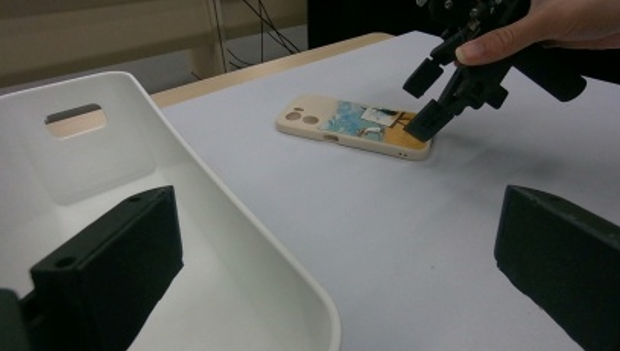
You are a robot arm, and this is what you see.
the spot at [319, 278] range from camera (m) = 0.229
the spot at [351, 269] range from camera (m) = 0.234
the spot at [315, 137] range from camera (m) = 0.361
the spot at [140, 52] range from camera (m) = 1.503
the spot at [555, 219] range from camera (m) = 0.072
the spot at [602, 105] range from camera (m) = 0.417
